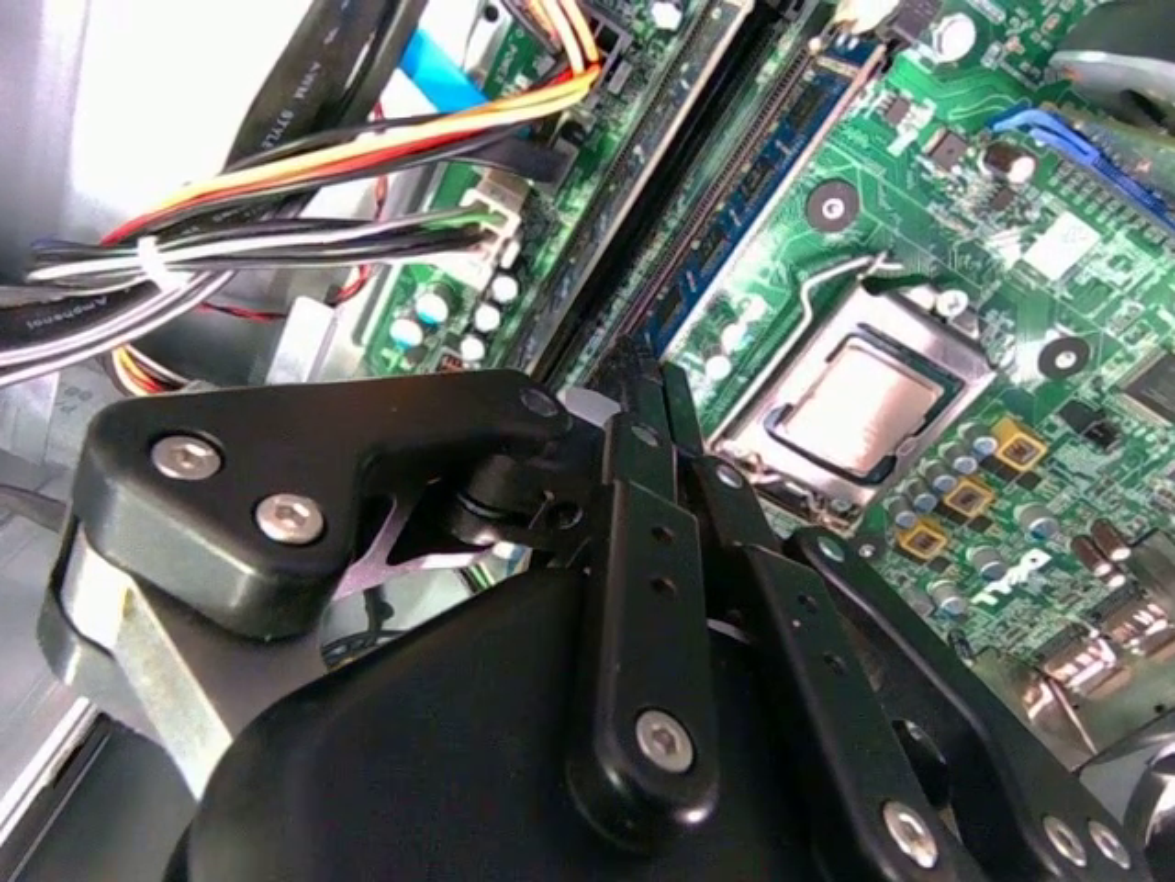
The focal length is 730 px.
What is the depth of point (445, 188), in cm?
16.7
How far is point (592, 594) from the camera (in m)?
0.09
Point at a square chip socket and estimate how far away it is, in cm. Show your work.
Position in the image: (850, 412)
Endpoints: (782, 480), (933, 319)
Apparent size = sqrt((933 - 782)^2 + (480 - 319)^2) = 221 px
True size ≈ 5.6 cm
Distance from the camera = focal length * true size / apparent size = 730 * 5.6 / 221 = 18.5 cm
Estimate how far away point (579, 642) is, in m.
0.08
